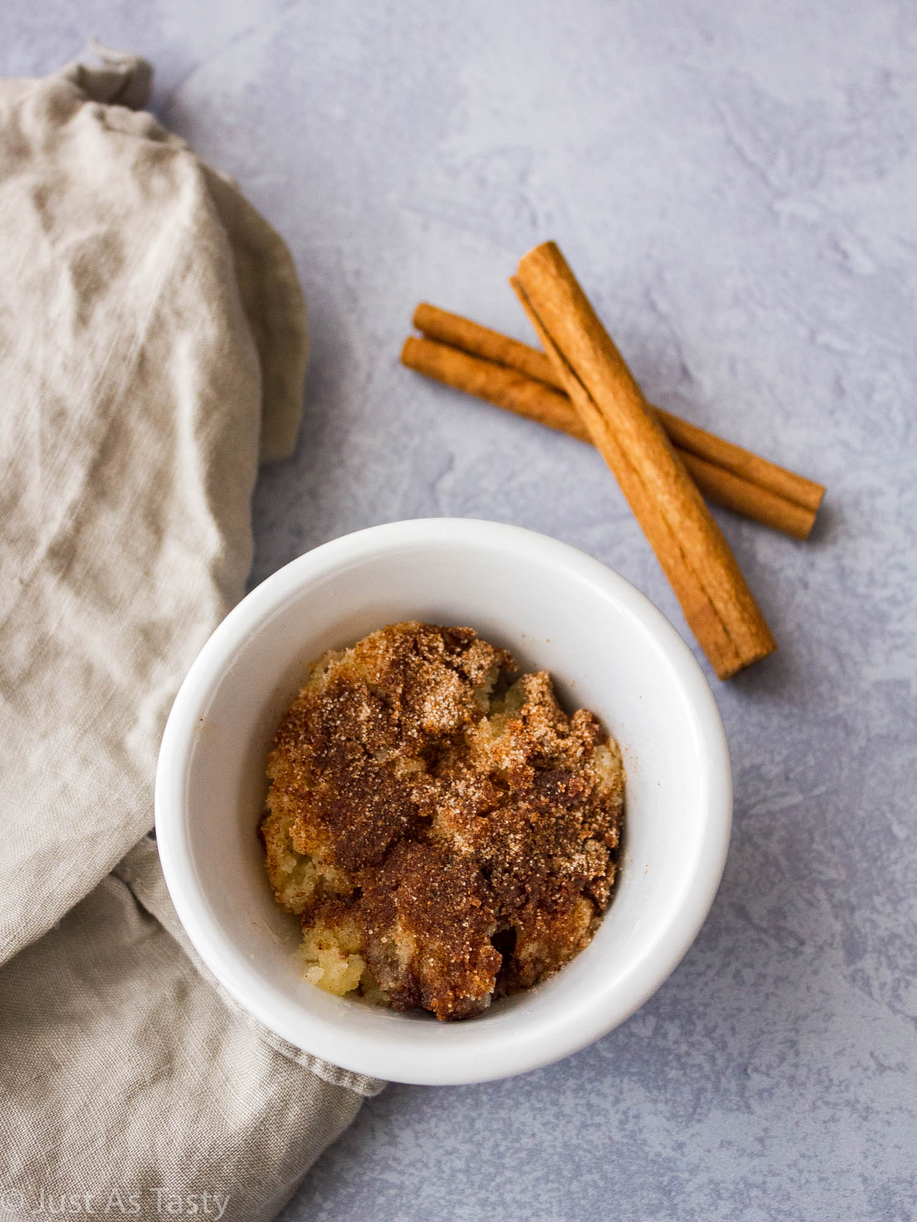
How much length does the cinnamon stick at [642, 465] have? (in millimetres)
Approximately 88 millimeters.
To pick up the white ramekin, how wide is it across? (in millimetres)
Approximately 88 millimeters.
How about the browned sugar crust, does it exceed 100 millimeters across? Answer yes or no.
No.
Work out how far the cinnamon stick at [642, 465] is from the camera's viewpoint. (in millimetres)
Approximately 269 millimeters.
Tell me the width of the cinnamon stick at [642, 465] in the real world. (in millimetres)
Approximately 12 millimeters.
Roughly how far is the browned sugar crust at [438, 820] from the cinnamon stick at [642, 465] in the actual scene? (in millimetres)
Approximately 84 millimeters.
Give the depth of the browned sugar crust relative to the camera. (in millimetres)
Approximately 223 millimeters.
